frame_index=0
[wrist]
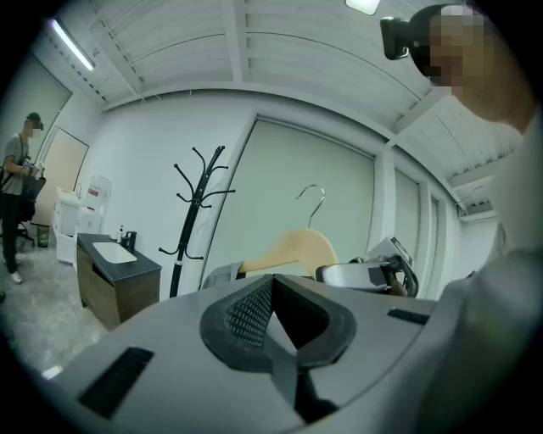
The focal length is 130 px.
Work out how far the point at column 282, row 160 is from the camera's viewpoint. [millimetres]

1236

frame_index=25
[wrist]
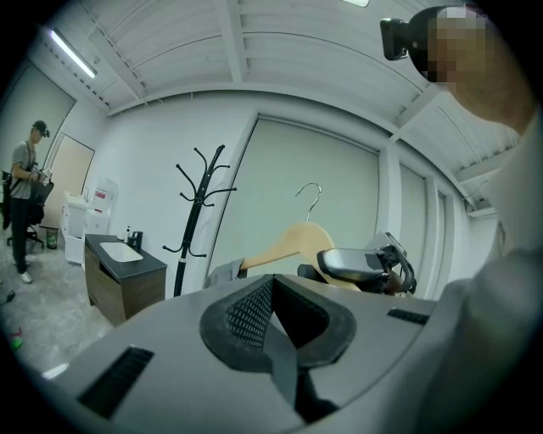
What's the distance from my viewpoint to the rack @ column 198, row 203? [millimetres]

711

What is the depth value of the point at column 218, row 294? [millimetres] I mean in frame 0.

72

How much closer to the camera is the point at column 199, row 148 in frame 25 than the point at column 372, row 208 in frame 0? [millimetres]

167

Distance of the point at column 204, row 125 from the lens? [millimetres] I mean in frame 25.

1113

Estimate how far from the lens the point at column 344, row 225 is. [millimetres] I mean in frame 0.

1197

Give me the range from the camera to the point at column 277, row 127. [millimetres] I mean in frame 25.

1279

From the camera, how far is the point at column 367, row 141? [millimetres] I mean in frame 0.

1163

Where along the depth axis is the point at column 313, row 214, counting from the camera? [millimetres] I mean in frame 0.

1176

